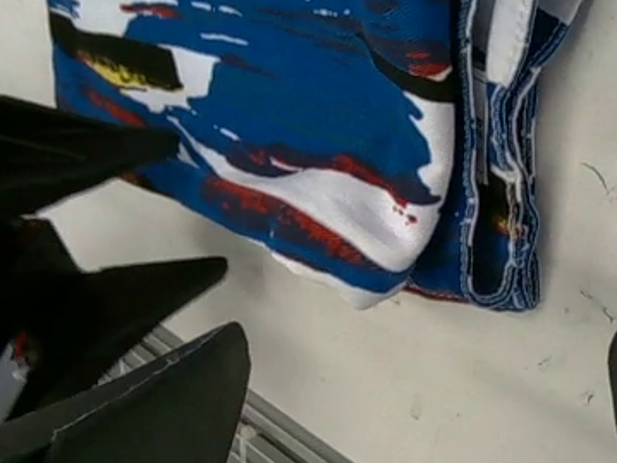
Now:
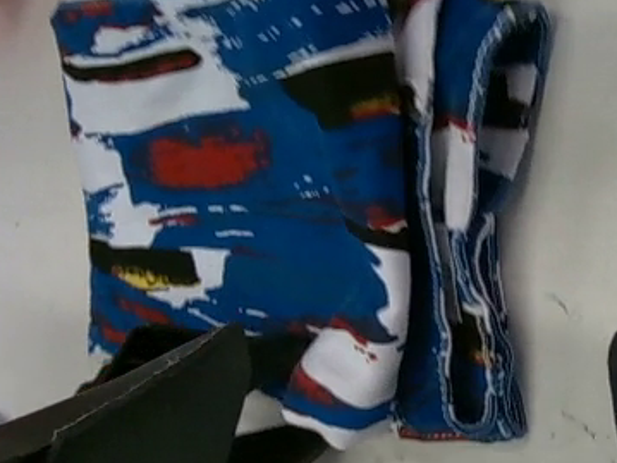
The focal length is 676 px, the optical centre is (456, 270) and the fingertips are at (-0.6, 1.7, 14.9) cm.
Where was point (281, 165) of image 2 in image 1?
out of view
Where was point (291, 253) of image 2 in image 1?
[295, 77]
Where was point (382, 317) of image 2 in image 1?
[423, 176]
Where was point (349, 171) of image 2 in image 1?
[389, 2]
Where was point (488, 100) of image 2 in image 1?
out of view
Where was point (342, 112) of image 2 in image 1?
out of view
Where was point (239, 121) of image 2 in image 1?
out of view
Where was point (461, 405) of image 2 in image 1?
[479, 275]
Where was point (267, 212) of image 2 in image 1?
[265, 21]
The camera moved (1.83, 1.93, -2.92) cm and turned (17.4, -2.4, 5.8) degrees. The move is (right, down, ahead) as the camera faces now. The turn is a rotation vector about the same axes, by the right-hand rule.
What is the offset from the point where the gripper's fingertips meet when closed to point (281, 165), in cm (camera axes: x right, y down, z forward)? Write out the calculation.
Same point in image 1: out of view, so can't triangulate
Depth: about 28.2 cm
Right of the camera = (x - centre x) * depth / focal length = (281 - 456) * 28.2 / 676 = -7.3 cm
Down from the camera = (y - centre y) * depth / focal length = (165 - 270) * 28.2 / 676 = -4.4 cm
Offset = (right, down, depth) - fingertips = (-7.3, -4.4, 28.2) - (-0.6, 1.7, 14.9) = (-6.7, -6.1, 13.3) cm
Between the fingers? no
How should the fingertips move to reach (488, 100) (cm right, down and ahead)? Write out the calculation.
Same point in image 1: out of view, so can't triangulate
Depth: about 24.8 cm
Right of the camera = (x - centre x) * depth / focal length = (488 - 456) * 24.8 / 676 = 1.2 cm
Down from the camera = (y - centre y) * depth / focal length = (100 - 270) * 24.8 / 676 = -6.2 cm
Offset = (right, down, depth) - fingertips = (1.2, -6.2, 24.8) - (-0.6, 1.7, 14.9) = (1.8, -7.9, 9.9) cm
Between the fingers? no
